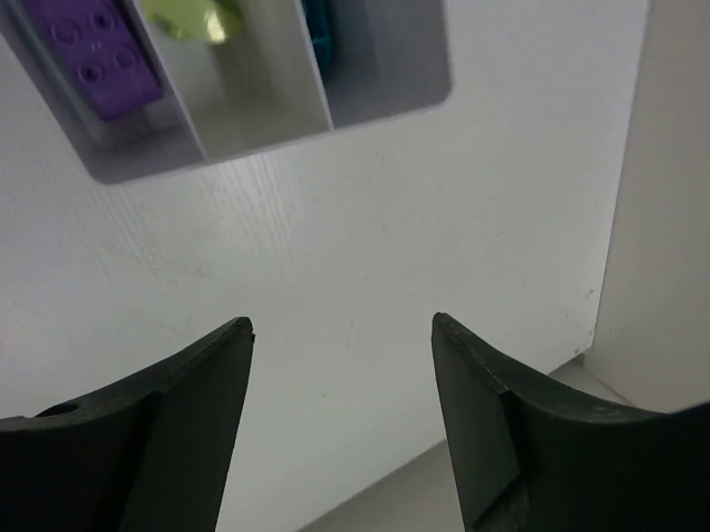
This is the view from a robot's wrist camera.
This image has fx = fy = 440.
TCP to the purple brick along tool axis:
11.5 cm
